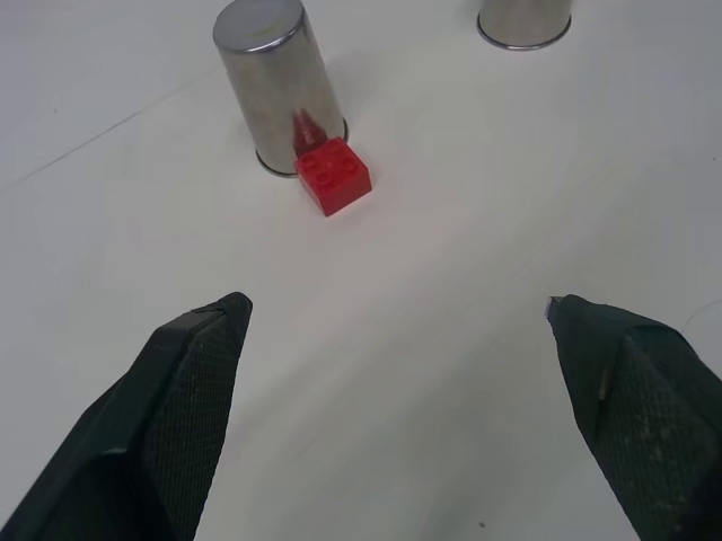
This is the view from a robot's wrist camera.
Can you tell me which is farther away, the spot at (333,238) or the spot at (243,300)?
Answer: The spot at (333,238) is deeper.
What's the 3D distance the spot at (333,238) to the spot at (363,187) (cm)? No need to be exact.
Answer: approx 3cm
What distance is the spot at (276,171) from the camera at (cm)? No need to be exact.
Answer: Depth: 27cm.
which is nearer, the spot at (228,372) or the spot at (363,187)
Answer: Closer: the spot at (228,372)
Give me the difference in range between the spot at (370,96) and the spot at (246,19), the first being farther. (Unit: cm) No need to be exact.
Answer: The spot at (370,96) sits 7cm further back.
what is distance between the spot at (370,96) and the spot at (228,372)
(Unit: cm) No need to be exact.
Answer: Estimated: 24cm.
